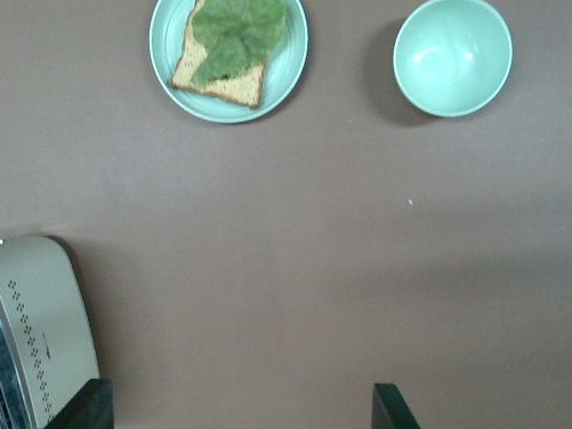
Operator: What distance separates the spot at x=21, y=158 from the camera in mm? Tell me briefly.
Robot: Estimated at 600 mm.
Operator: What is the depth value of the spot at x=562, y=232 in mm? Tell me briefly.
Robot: 594 mm from the camera.
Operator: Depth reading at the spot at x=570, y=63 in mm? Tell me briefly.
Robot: Its depth is about 578 mm.
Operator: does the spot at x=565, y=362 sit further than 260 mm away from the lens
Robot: yes
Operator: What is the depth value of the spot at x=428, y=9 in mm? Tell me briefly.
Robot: Approximately 539 mm.
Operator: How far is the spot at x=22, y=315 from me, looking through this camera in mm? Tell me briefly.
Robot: The camera is 467 mm from the spot at x=22, y=315.
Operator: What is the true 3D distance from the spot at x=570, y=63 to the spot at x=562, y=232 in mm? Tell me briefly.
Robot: Around 215 mm.
